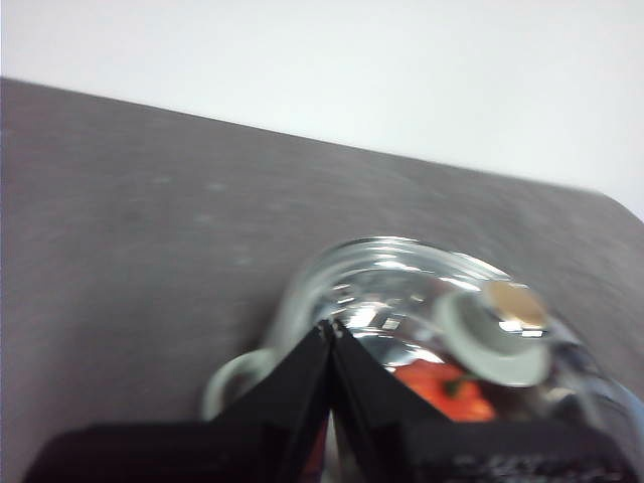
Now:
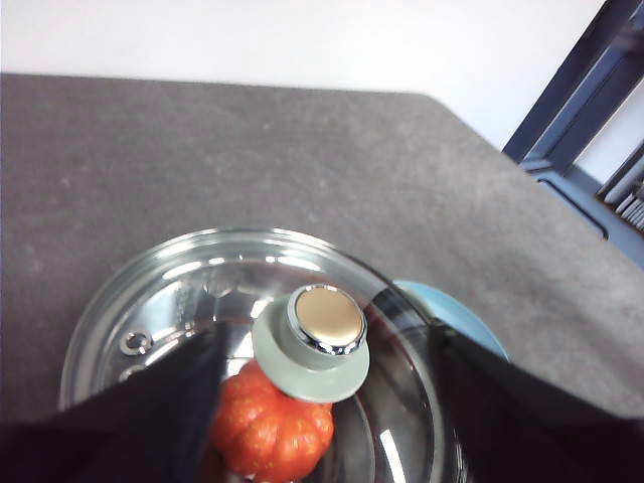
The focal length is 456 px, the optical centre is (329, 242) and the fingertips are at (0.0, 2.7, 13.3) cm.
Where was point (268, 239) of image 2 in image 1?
[450, 262]
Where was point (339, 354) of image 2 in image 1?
[522, 336]
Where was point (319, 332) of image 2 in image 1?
[509, 313]
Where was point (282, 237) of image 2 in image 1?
[462, 263]
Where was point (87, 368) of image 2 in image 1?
[302, 309]
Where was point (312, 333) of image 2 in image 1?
[502, 312]
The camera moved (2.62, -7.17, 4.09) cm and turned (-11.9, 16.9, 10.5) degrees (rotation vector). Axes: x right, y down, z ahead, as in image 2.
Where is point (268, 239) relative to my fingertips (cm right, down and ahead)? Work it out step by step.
Match in image 1: (450, 262)
Lens distortion: small
Without the rotation = (450, 262) rotated by (11.9, -16.9, -10.5) degrees = (307, 157)
Parallax in y = 157 - 239 = -82 px
Pixels from centre = 157 - 242 = -85 px
Depth = (focal length * move down - pixels from centre * move ahead) / parallax = (456 * (-7.17) - (-85) * 4.09) / (-82) = (-3269.52 - (-347.65)) / (-82) = -2921.87 / (-82) = 35.6 cm
Right of the camera = (x - centre x) * depth / focal length = (268 - 329) * 35.6 / 456 = -4.8 cm
Down from the camera = (y - centre y) * depth / focal length = (239 - 242) * 35.6 / 456 = -0.2 cm
From the fingertips = (right, down, depth) - fingertips = (-4.8, -0.2, 35.6) - (0.0, 2.7, 13.3) = (-4.8, -2.9, 22.3) cm
Between the fingers? no
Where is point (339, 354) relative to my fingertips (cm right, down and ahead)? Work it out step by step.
Match in image 1: (522, 336)
Lens distortion: small
Without the rotation = (522, 336) rotated by (11.9, -16.9, -10.5) degrees = (380, 215)
Parallax in y = 215 - 354 = -139 px
Pixels from centre = 215 - 242 = -27 px
Depth = (focal length * move down - pixels from centre * move ahead) / parallax = (456 * (-7.17) - (-27) * 4.09) / (-139) = (-3269.52 - (-110.43)) / (-139) = -3159.09 / (-139) = 22.7 cm
Right of the camera = (x - centre x) * depth / focal length = (339 - 329) * 22.7 / 456 = 0.5 cm
Down from the camera = (y - centre y) * depth / focal length = (354 - 242) * 22.7 / 456 = 5.6 cm
From the fingertips = (right, down, depth) - fingertips = (0.5, 5.6, 22.7) - (0.0, 2.7, 13.3) = (0.5, 2.9, 9.4) cm
Between the fingers? no
